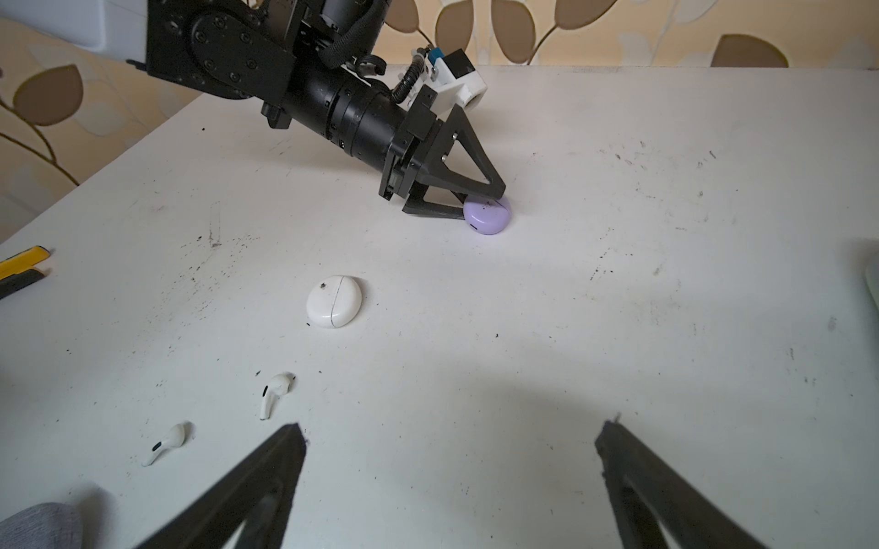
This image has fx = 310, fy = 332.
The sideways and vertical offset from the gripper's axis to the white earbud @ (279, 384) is 5.4 inches to the left and 4.2 inches down.
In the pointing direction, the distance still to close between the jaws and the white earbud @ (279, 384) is 4.9 inches.
